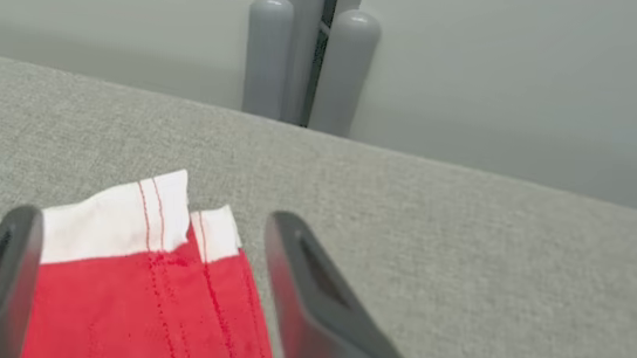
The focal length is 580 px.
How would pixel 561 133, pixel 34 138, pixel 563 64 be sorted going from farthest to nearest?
pixel 561 133 > pixel 563 64 > pixel 34 138

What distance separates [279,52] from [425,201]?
1.020ft

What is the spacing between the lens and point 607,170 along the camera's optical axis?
568mm

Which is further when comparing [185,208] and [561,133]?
[561,133]

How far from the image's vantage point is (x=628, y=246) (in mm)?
247

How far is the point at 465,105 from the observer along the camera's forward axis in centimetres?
54.7

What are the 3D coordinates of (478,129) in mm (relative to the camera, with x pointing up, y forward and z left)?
(44, 563, -136)

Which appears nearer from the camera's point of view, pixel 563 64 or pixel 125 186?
pixel 125 186

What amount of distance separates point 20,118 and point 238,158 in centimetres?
10.0

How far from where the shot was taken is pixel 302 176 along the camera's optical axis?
0.788 ft

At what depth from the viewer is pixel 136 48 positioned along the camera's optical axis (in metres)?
0.555

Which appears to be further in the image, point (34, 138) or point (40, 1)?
point (40, 1)

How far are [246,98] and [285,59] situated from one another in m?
0.067

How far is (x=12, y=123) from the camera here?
231 millimetres

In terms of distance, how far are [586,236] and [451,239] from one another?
0.173 feet

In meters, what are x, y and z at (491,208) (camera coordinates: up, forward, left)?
(-0.012, 0.248, -0.065)

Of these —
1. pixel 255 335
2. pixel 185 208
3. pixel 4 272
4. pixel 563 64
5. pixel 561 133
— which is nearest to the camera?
pixel 4 272

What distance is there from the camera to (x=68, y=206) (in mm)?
201

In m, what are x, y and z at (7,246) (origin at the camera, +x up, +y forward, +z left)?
(-0.011, 0.082, 0.049)

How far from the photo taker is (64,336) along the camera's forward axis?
167 millimetres

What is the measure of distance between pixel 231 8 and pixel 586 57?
27.4cm

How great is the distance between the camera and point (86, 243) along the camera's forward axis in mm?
189
